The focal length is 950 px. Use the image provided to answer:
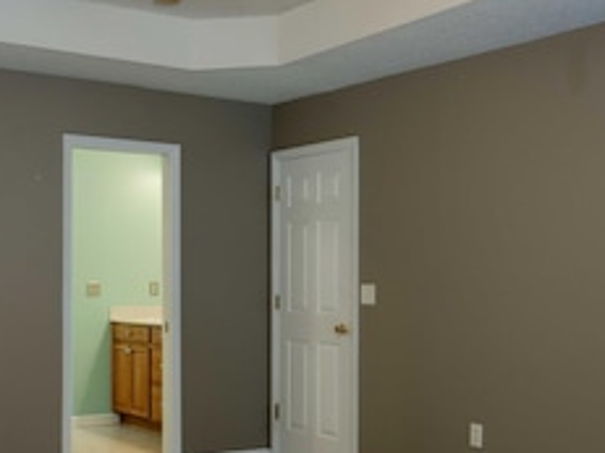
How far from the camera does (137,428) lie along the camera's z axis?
24.4ft

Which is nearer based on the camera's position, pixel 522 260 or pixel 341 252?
pixel 522 260

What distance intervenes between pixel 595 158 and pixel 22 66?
3.05 meters

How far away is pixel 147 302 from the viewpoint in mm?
7935

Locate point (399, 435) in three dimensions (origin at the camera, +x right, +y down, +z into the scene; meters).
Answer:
(0.54, 1.18, 5.37)

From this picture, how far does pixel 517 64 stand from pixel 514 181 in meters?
0.58

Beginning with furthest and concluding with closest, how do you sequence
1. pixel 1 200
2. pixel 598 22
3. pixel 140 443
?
pixel 140 443 → pixel 1 200 → pixel 598 22

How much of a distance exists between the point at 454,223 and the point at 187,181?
1.78m

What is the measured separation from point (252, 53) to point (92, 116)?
41.5 inches

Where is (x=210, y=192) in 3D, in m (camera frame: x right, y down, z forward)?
(-0.60, -0.21, 6.10)

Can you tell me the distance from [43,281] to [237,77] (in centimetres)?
164

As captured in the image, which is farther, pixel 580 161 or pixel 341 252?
pixel 341 252

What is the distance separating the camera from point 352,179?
5783mm

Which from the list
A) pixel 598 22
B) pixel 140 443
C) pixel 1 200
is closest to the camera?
pixel 598 22

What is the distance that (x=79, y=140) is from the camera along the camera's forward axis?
5587 mm

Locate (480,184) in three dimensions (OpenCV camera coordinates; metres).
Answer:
(0.90, -0.21, 5.01)

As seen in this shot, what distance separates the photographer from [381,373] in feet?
18.1

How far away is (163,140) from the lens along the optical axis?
591 cm

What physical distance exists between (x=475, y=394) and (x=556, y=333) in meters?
0.59

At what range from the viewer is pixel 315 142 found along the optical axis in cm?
604

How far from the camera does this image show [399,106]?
550 centimetres

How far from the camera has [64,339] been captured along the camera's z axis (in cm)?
544

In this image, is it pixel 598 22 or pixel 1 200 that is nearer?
pixel 598 22
